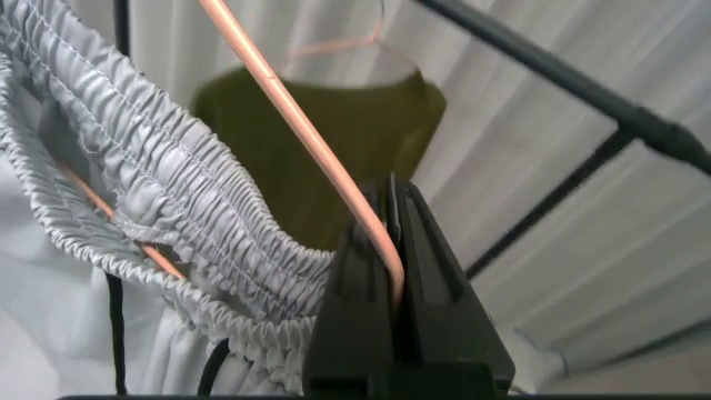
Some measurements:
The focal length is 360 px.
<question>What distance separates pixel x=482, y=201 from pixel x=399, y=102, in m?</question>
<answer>Best guess: 0.790m.</answer>
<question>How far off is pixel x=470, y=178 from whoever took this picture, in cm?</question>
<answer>122.2cm or so.</answer>
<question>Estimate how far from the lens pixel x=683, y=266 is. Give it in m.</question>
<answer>1.183m or so.</answer>
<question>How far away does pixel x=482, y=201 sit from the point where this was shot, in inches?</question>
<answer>It's 49.7in away.</answer>
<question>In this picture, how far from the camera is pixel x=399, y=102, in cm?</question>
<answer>About 59.3cm.</answer>
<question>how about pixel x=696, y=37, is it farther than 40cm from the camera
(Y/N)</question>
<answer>Y.</answer>
